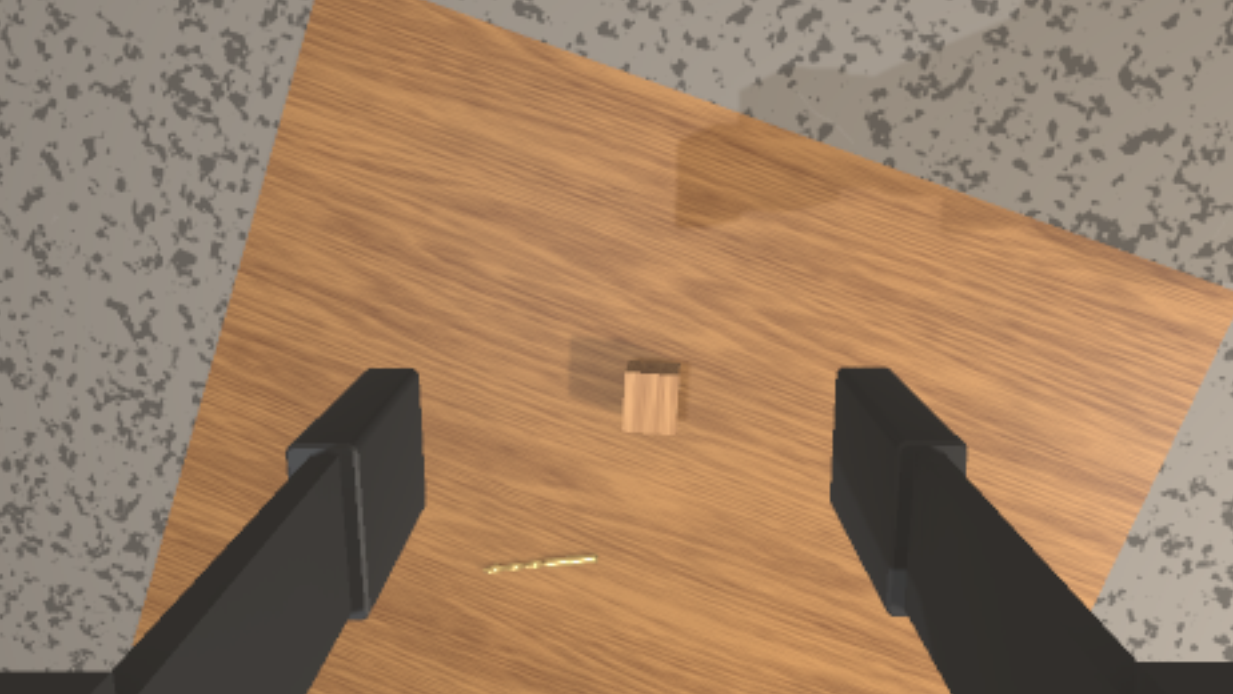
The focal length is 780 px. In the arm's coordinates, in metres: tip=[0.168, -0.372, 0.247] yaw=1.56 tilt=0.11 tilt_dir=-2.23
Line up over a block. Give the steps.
Block: at (649, 399)
Where the gripper would land: (671, 270)
Gap right in the image ~ -0.008 m
Gap up in the image ~ -0.055 m
Image right, in the arm's axes = (cos(yaw), sin(yaw)) = (cos(1.56), sin(1.56)) = (0.011, 1.000)
Image up, in the arm's axes = (-sin(yaw), cos(yaw)) = (-1.000, 0.011)
Move = gap right * image right + gap up * image up = -0.008 * (0.011, 1.000) + (-0.055) * (-1.000, 0.011) = (0.055, -0.009) m
Goal = tip + move = (0.168, -0.372) + (0.055, -0.009) = (0.223, -0.381) m
Length of the move = sqrt(0.055**2 + (-0.009)**2) = 0.056 m
Lined up before moving (within 0.02 m)? 0.056 >= 0.02, so no
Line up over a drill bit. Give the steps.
Drill bit: at (548, 564)
Where the gripper would land: (671, 270)
Gap right in the image ~ -0.059 m
Gap up in the image ~ -0.145 m
Image right, in the arm's axes = (cos(yaw), sin(yaw)) = (cos(1.56), sin(1.56)) = (0.011, 1.000)
Image up, in the arm's axes = (-sin(yaw), cos(yaw)) = (-1.000, 0.011)
Move = gap right * image right + gap up * image up = -0.059 * (0.011, 1.000) + (-0.145) * (-1.000, 0.011) = (0.144, -0.061) m
Goal = tip + move = (0.168, -0.372) + (0.144, -0.061) = (0.312, -0.433) m
Length of the move = sqrt(0.144**2 + (-0.061)**2) = 0.156 m
Lined up before moving (within 0.02 m)? 0.156 >= 0.02, so no
